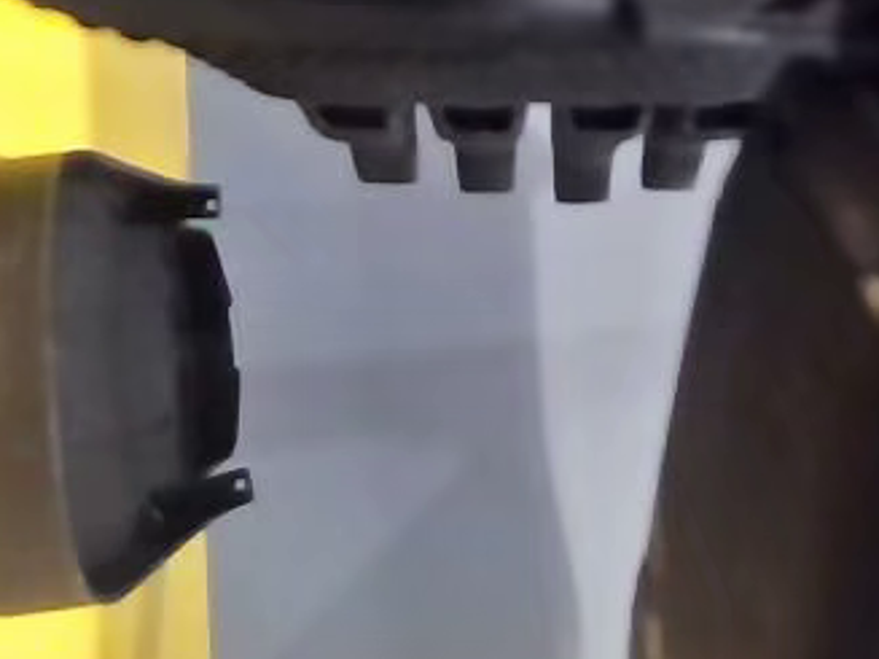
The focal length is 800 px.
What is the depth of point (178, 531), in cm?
29.2
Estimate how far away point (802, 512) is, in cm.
5.5
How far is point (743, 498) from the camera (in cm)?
6.2
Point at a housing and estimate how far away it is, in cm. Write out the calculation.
Position in the image: (55, 380)
Endpoints: (24, 156), (76, 605)
Size in the image = sqrt((76 - 24)**2 + (605 - 156)**2) = 452 px
True size ~ 13.2 cm
Distance from the camera = focal length * true size / size in the image = 800 * 13.2 / 452 = 23.4 cm
